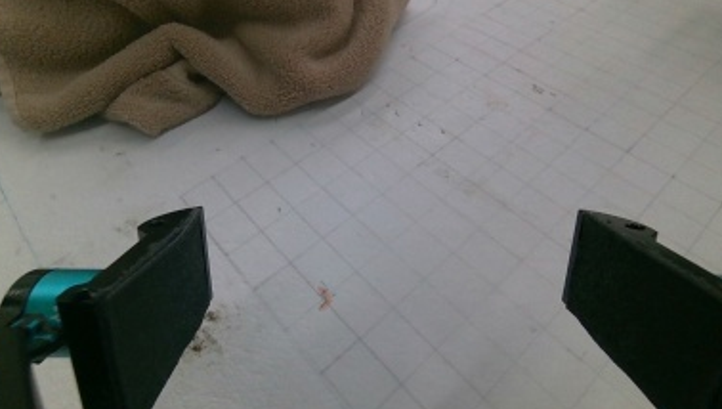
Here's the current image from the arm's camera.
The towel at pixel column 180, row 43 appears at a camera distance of 228mm.
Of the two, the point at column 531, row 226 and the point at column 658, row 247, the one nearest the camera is the point at column 658, row 247.
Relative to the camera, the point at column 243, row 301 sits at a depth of 179mm.
